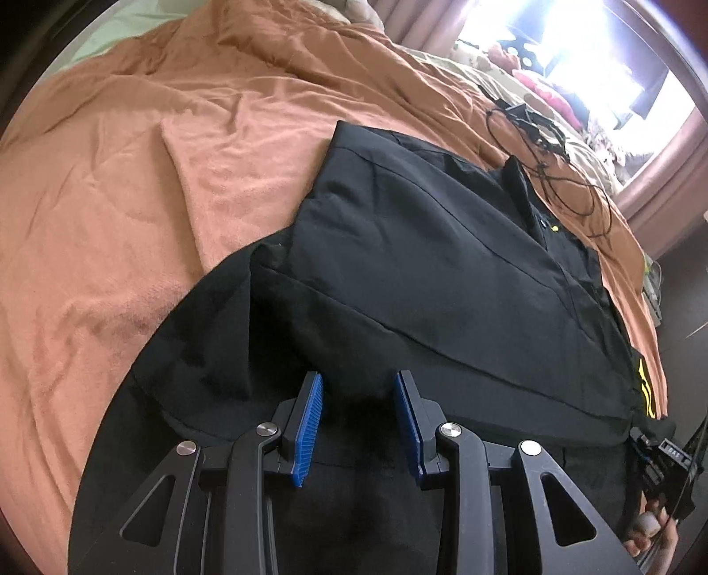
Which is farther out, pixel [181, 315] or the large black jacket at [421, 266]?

The large black jacket at [421, 266]

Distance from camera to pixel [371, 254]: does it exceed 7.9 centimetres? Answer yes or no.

Yes

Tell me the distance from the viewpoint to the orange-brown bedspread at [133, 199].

0.129 metres

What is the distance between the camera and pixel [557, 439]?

0.147 metres

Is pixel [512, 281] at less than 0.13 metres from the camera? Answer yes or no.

No

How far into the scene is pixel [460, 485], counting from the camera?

0.052 metres

